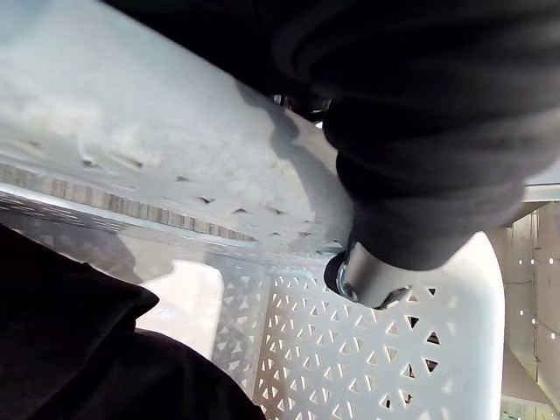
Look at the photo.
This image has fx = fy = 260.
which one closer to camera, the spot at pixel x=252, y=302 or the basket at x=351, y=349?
Between the spot at pixel x=252, y=302 and the basket at x=351, y=349, the lens is nearest to the basket at x=351, y=349.
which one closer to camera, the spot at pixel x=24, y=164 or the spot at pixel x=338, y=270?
Between the spot at pixel x=24, y=164 and the spot at pixel x=338, y=270, the lens is nearest to the spot at pixel x=24, y=164.
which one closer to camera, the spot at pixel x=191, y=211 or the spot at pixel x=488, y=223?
Between the spot at pixel x=191, y=211 and the spot at pixel x=488, y=223, the lens is nearest to the spot at pixel x=488, y=223.
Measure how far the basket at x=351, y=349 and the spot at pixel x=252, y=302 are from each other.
Between the basket at x=351, y=349 and the spot at pixel x=252, y=302, the distance is 12.1 centimeters.
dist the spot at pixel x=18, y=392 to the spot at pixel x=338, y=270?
The real-world distance between the spot at pixel x=18, y=392 and the spot at pixel x=338, y=270 is approximately 11.3 centimeters.
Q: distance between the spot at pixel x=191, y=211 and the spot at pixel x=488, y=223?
The real-world distance between the spot at pixel x=191, y=211 and the spot at pixel x=488, y=223 is approximately 8.0 centimeters.
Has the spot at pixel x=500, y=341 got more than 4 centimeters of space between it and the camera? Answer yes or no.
yes
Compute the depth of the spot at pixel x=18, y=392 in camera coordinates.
The spot at pixel x=18, y=392 sits 7.7 centimeters from the camera.
